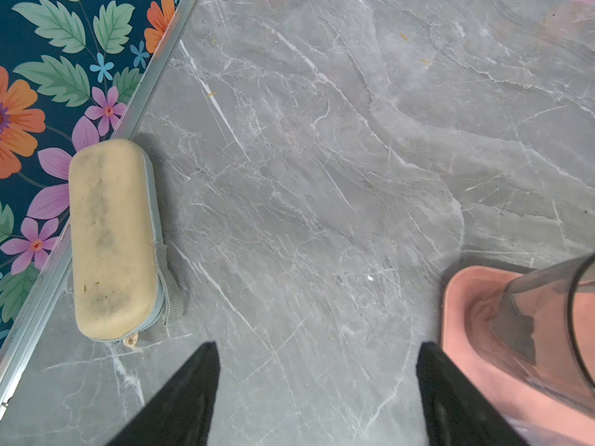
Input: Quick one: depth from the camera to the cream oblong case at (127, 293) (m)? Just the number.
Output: 0.240
